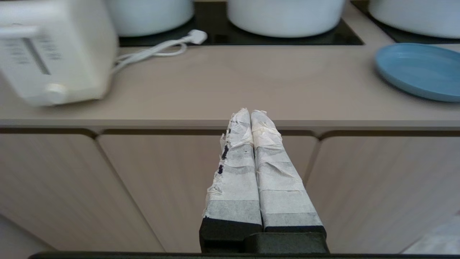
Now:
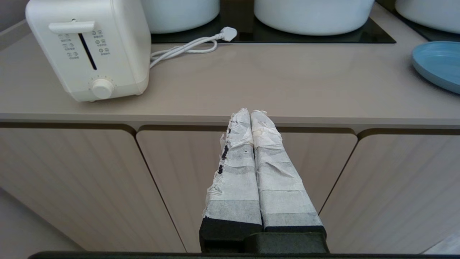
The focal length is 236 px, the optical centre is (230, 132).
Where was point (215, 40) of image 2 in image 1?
[184, 43]
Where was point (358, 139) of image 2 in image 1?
[320, 141]
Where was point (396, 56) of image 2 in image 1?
[363, 58]
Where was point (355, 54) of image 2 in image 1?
[324, 56]
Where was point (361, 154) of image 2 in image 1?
[325, 156]
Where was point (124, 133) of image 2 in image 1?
[85, 138]
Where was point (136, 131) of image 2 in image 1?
[96, 135]
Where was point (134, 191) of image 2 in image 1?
[105, 196]
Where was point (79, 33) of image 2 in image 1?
[25, 38]
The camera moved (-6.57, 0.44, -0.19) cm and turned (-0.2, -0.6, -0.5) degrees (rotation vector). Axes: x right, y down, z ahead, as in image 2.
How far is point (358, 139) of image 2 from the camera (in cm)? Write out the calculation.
Same point in image 1: (320, 141)
Lens distortion: small
Without the rotation = (320, 141) rotated by (0.2, 0.6, 0.5) degrees = (323, 141)
Disparity in x = 323 - 358 = -35 px
Pixels from centre = 323 - 230 = 93 px
Depth = (focal length × move right - pixels from centre × move ahead) / disparity = (236 × (-6.57) - 93 × (-0.19)) / (-35) = (-1550.52 - (-17.67)) / (-35) = -1532.85 / (-35) = 43.8 cm
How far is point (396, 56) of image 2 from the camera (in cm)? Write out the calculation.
Same point in image 1: (363, 58)
Lens distortion: small
Without the rotation = (363, 58) rotated by (0.2, 0.6, 0.5) degrees = (367, 58)
Disparity in x = 367 - 396 = -29 px
Pixels from centre = 367 - 230 = 137 px
Depth = (focal length × move right - pixels from centre × move ahead) / disparity = (236 × (-6.57) - 137 × (-0.19)) / (-29) = (-1550.52 - (-26.03)) / (-29) = -1524.49 / (-29) = 52.6 cm
